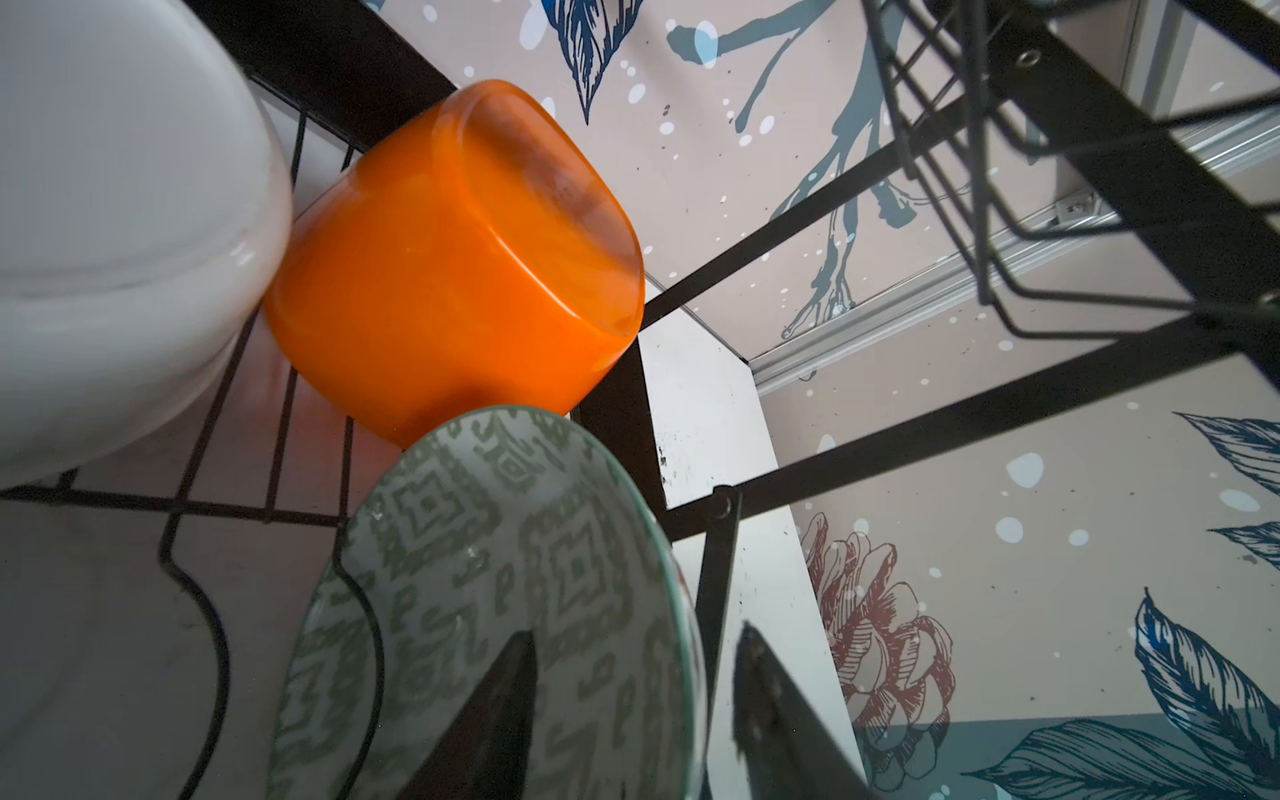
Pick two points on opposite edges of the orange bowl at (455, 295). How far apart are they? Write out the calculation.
Physical span ≈ 11.7 cm
Edge pixels: (330, 398), (596, 173)
Apparent span = √((596 − 330)² + (398 − 173)²) = 348 px
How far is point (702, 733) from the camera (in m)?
0.069
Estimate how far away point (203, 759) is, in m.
0.096
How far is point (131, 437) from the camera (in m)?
0.104
